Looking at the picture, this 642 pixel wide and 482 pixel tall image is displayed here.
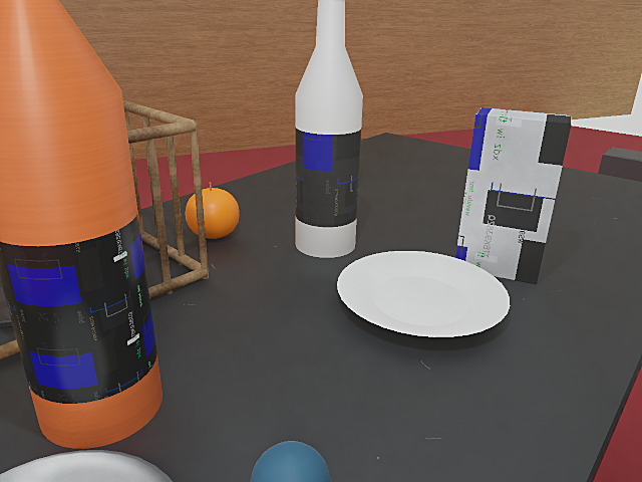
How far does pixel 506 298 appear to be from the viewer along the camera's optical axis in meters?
0.528

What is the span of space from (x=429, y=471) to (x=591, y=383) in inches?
7.00

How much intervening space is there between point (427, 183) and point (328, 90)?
15.31 inches

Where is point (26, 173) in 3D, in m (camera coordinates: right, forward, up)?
(-0.158, 0.284, 0.036)

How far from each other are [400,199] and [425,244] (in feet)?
0.543

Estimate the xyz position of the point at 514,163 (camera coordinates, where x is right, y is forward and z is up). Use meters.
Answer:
(0.200, 0.550, 0.081)

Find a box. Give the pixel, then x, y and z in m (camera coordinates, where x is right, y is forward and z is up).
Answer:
[512, 191], at (0.202, 0.561, 0.053)

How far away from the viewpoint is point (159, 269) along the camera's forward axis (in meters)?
0.606

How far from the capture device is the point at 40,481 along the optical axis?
1.066 ft

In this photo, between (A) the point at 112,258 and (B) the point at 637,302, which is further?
(B) the point at 637,302

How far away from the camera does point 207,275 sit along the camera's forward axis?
58.5 centimetres

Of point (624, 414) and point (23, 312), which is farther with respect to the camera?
point (624, 414)

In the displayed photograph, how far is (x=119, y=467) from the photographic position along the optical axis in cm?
33.2

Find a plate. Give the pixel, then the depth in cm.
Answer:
(423, 293), 56.0 cm

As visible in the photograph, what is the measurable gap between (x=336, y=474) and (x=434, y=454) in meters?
0.071

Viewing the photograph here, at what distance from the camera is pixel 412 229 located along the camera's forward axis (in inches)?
28.52

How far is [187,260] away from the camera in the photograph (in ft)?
1.973

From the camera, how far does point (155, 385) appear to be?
39.5 cm

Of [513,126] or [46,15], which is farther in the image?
[513,126]
